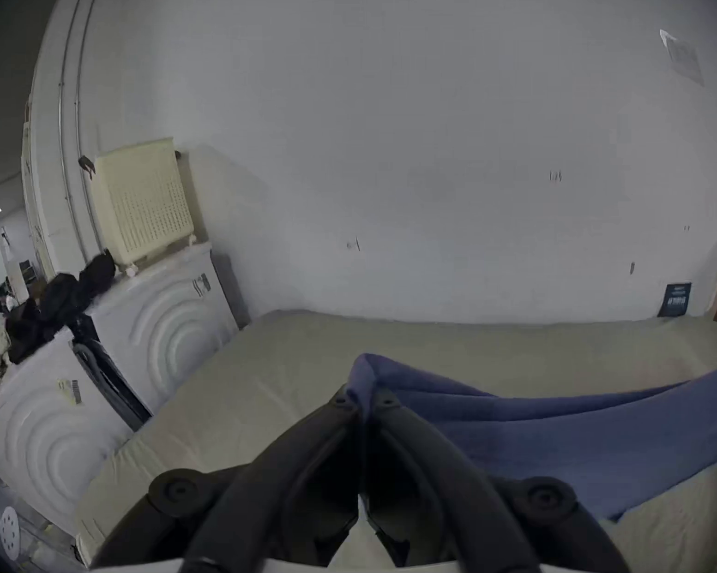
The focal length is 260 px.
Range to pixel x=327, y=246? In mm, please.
Roughly 906 millimeters from the viewpoint.
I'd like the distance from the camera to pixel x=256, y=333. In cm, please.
Pixel x=256, y=333 sits about 92.3 centimeters away.
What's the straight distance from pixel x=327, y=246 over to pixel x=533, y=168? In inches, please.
27.7 inches
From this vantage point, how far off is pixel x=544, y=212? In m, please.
Roughly 0.606 meters.
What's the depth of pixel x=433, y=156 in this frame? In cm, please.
Maybe 65.0 centimeters.
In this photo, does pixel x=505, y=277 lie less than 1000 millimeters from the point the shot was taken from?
yes
